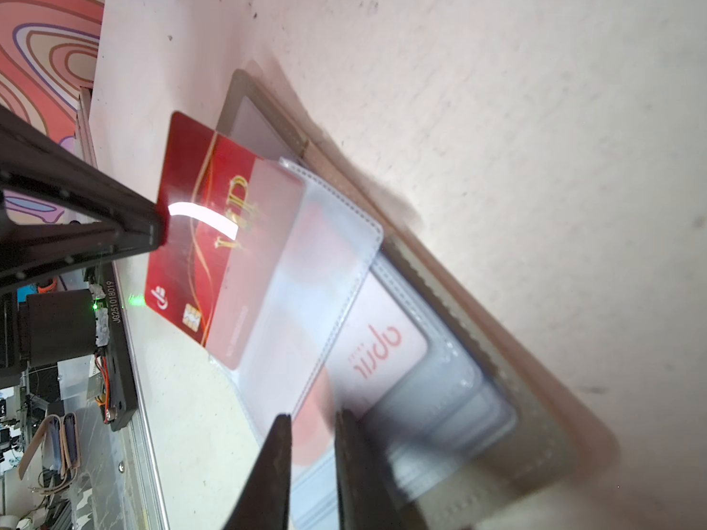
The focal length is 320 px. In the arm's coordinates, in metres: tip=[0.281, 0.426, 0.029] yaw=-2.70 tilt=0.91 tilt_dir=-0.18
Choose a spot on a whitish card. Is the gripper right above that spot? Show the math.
Whitish card: at (390, 349)
Going straight down, the gripper lands at: (328, 420)
Offset right in the picture ≈ 0.023 m
Offset up in the picture ≈ 0.026 m
Picture right, in the arm's axes = (cos(yaw), sin(yaw)) = (cos(-2.70), sin(-2.70)) = (-0.904, -0.427)
Picture up, in the arm's axes = (-sin(yaw), cos(yaw)) = (0.427, -0.904)
Move = offset right * picture right + offset up * picture up = 0.023 * (-0.904, -0.427) + 0.026 * (0.427, -0.904) = (-0.010, -0.033) m
Target = tip + move = (0.281, 0.426) + (-0.010, -0.033) = (0.271, 0.393) m
Length of the move = sqrt((-0.010)^2 + (-0.033)^2) = 0.034 m
Lined up (within 0.02 m)? 0.034 >= 0.02, so no
